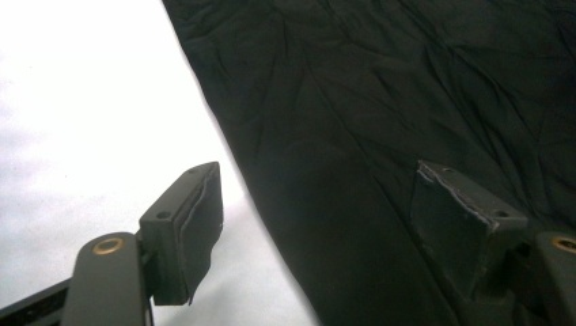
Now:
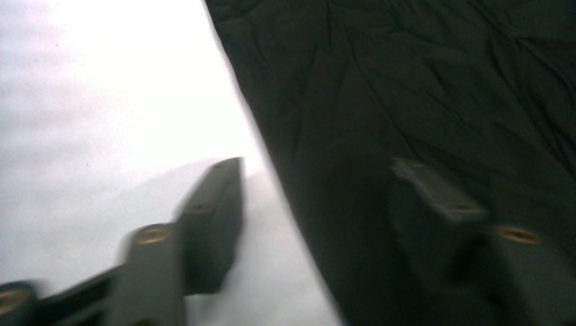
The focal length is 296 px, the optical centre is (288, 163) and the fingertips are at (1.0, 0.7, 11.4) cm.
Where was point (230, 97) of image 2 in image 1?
[198, 109]
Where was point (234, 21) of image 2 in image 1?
[198, 40]
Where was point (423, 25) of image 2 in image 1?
[369, 37]
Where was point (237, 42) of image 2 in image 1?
[202, 59]
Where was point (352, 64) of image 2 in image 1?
[307, 74]
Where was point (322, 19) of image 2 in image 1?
[282, 35]
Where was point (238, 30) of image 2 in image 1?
[203, 48]
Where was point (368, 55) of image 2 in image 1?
[321, 65]
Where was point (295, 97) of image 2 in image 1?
[256, 105]
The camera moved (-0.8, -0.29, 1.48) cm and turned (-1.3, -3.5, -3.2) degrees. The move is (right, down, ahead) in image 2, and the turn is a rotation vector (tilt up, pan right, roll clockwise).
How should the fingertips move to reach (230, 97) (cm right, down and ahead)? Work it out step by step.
Same point in image 1: (198, 109)
Lens distortion: small
Without the rotation = (198, 109) rotated by (1.3, 3.5, 3.2) degrees = (220, 99)
Disparity in x = 220 - 230 = -10 px
Pixels from centre = 220 - 288 = -68 px
Depth = (focal length * move right - pixels from centre * move ahead) / disparity = (296 * (-0.8) - (-68) * 1.48) / (-10) = (-236.8 - (-100.64)) / (-10) = -136.16 / (-10) = 13.6 cm
Right of the camera = (x - centre x) * depth / focal length = (230 - 288) * 13.6 / 296 = -2.7 cm
Down from the camera = (y - centre y) * depth / focal length = (97 - 163) * 13.6 / 296 = -3.0 cm
Offset = (right, down, depth) - fingertips = (-2.7, -3.0, 13.6) - (1.0, 0.7, 11.4) = (-3.7, -3.7, 2.2) cm
Between the fingers? no
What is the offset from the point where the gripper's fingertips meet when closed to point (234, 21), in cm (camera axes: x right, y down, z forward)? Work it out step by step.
Same point in image 1: (198, 40)
Lens distortion: small
Without the rotation = (198, 40) rotated by (1.3, 3.5, 3.2) degrees = (224, 30)
Disparity in x = 224 - 234 = -10 px
Pixels from centre = 224 - 288 = -64 px
Depth = (focal length * move right - pixels from centre * move ahead) / disparity = (296 * (-0.8) - (-64) * 1.48) / (-10) = (-236.8 - (-94.72)) / (-10) = -142.08 / (-10) = 14.2 cm
Right of the camera = (x - centre x) * depth / focal length = (234 - 288) * 14.2 / 296 = -2.6 cm
Down from the camera = (y - centre y) * depth / focal length = (21 - 163) * 14.2 / 296 = -6.8 cm
Offset = (right, down, depth) - fingertips = (-2.6, -6.8, 14.2) - (1.0, 0.7, 11.4) = (-3.6, -7.5, 2.8) cm
Between the fingers? no
